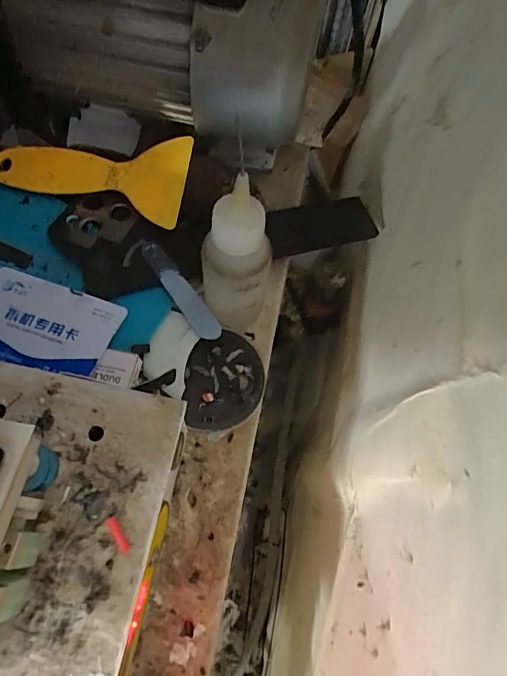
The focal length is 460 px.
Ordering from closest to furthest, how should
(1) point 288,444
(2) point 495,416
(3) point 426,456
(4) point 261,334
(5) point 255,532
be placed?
(2) point 495,416, (3) point 426,456, (4) point 261,334, (1) point 288,444, (5) point 255,532

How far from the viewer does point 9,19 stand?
227 mm

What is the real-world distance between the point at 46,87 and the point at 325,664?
13.74 inches

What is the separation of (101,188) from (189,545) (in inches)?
8.29

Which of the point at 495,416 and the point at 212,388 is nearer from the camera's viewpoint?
the point at 495,416

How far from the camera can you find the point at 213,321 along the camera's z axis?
0.258 meters

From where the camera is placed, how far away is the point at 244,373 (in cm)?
26.4

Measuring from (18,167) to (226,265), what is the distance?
0.175 m

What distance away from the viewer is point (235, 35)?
21.3 cm

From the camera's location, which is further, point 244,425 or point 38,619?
point 244,425

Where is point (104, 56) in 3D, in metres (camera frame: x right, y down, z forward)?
(-0.080, -0.150, 0.233)

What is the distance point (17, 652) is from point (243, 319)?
17.3 centimetres

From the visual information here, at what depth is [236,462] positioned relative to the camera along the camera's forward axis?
24.8cm

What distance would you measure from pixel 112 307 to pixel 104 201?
77 millimetres

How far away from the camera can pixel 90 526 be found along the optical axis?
0.530 ft

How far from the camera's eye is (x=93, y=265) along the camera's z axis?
0.873 ft

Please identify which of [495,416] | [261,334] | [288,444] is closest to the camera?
[495,416]

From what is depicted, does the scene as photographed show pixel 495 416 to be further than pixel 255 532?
No

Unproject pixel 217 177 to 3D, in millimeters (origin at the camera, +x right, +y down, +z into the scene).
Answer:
(-22, -98, 274)

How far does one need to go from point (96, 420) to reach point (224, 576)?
0.107m

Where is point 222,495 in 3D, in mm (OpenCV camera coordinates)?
(-16, 81, 242)

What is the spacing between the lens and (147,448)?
0.565 feet

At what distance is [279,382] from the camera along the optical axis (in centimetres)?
41.0
